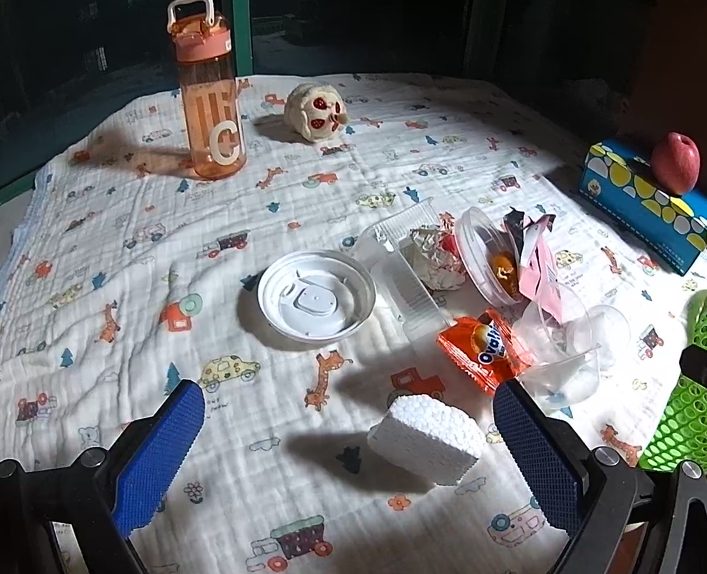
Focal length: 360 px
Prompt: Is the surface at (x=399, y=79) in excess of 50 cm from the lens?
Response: Yes.

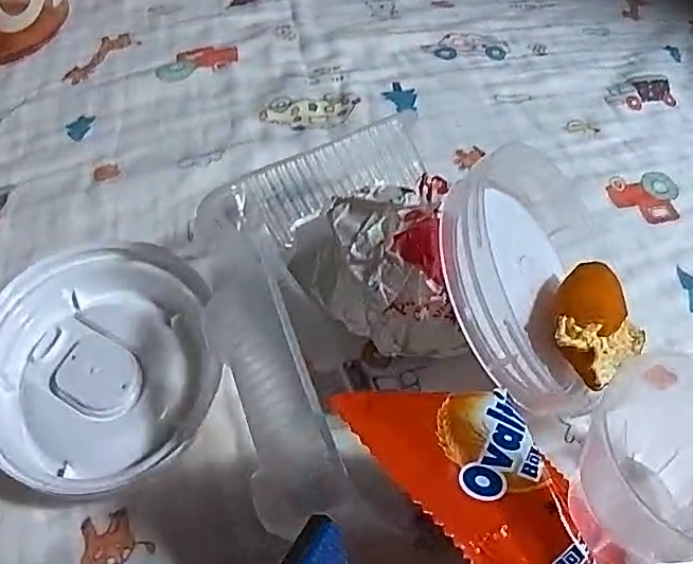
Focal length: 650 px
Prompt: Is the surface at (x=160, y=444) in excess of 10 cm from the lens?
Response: Yes.

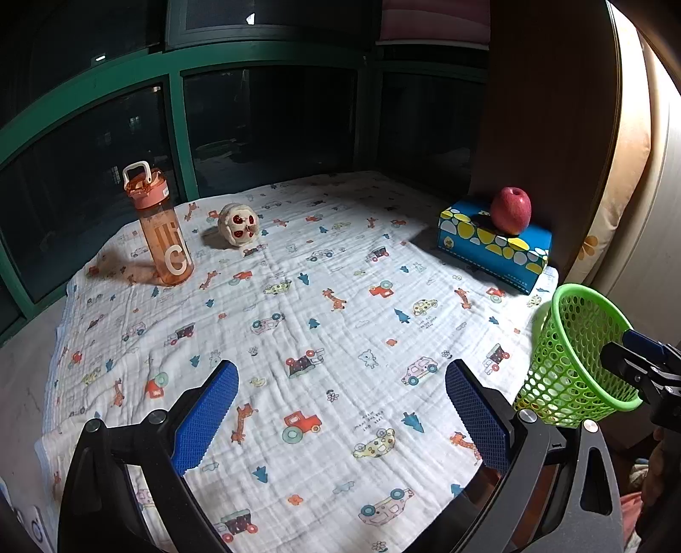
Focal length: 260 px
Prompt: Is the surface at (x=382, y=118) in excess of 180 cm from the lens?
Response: No.

